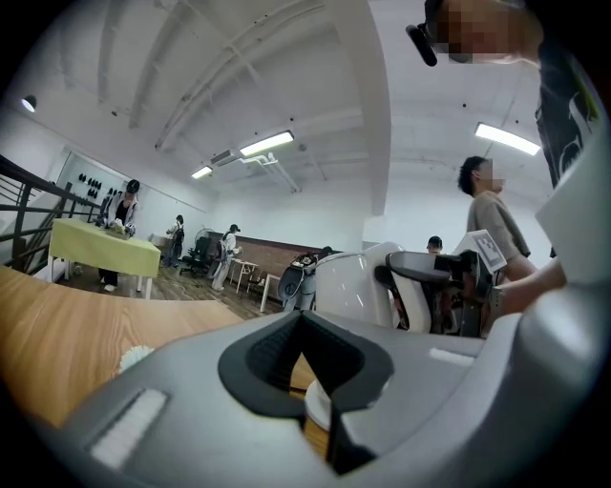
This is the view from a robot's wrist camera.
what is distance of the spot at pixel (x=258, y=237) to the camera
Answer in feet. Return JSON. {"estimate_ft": 13.3}
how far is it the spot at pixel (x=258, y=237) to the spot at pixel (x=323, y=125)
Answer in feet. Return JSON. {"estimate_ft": 10.5}
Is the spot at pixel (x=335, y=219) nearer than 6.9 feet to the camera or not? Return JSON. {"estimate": false}
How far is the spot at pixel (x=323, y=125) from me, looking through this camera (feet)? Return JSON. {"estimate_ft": 7.2}
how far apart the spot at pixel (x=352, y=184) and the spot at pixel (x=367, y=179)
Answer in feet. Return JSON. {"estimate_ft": 1.2}
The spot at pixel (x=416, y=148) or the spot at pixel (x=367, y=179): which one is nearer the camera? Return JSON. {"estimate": "spot at pixel (x=416, y=148)"}
